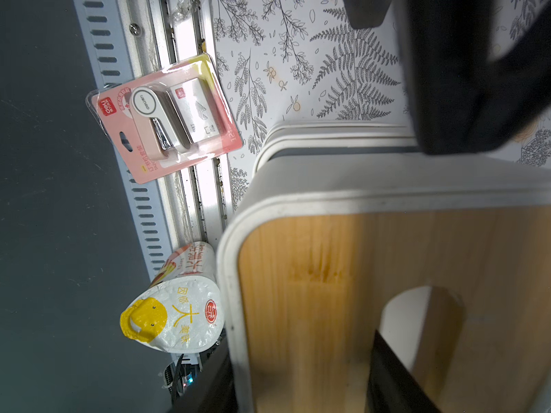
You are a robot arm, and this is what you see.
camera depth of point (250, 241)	0.062 m.
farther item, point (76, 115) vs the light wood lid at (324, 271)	Point (76, 115).
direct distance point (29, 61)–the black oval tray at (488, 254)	No black oval tray in view.
